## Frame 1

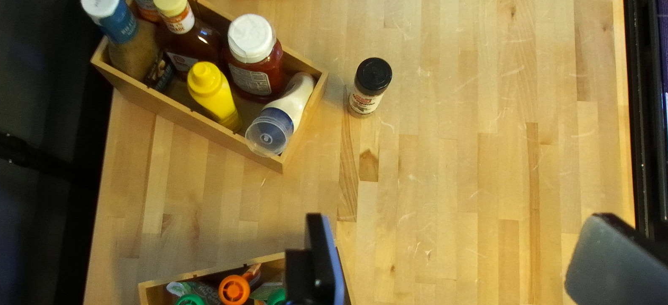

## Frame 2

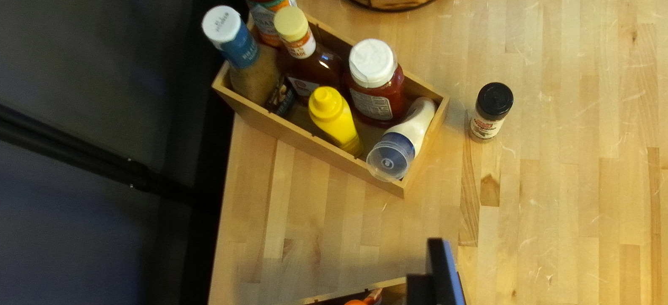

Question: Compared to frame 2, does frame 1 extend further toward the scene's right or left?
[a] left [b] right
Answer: b

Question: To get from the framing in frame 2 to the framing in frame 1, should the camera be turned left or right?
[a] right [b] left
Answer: a

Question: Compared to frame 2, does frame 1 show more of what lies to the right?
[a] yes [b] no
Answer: a

